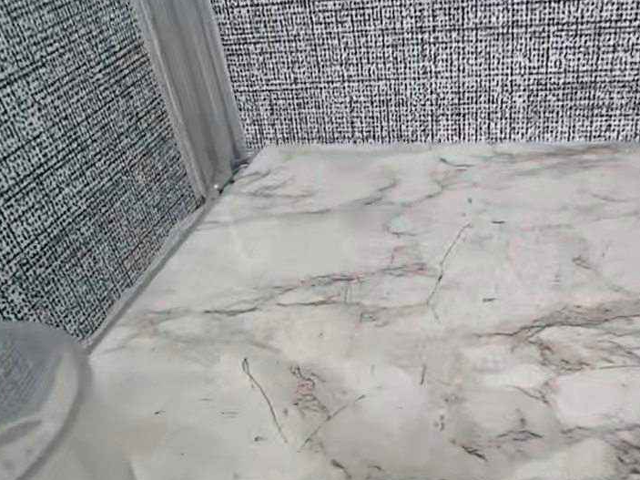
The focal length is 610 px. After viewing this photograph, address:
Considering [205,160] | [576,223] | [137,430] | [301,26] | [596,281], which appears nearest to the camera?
[137,430]

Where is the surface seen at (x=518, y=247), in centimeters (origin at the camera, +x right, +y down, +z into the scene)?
(11.5, 0.5, 34.3)

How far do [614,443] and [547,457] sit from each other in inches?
1.08

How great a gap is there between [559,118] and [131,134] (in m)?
0.324

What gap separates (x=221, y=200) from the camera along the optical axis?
0.457m

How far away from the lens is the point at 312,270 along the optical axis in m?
0.363

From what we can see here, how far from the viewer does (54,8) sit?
0.434 metres

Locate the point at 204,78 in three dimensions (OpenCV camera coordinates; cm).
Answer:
(-8.9, -11.6, 54.1)

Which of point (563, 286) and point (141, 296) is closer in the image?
point (563, 286)

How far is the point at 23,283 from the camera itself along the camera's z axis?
396mm

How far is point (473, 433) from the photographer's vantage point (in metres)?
0.239

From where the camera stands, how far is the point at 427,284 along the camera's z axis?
331mm

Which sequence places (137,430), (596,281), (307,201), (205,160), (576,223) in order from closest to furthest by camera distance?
1. (137,430)
2. (596,281)
3. (576,223)
4. (307,201)
5. (205,160)

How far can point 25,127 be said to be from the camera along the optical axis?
407 millimetres

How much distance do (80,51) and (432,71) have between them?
0.814 ft

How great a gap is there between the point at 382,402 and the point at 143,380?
124 millimetres

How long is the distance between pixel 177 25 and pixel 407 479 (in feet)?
1.319

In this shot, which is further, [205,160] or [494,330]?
[205,160]

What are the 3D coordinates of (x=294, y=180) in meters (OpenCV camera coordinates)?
(-0.015, -0.036, 0.462)

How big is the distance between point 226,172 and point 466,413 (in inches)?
14.44

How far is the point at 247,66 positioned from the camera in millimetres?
540

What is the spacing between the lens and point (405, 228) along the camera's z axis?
0.382m

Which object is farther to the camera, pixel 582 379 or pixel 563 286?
pixel 563 286
